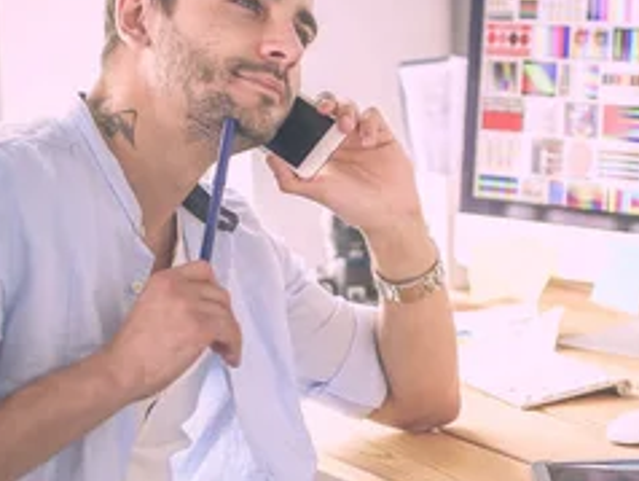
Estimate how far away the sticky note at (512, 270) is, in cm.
244.9
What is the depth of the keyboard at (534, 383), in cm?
219.3
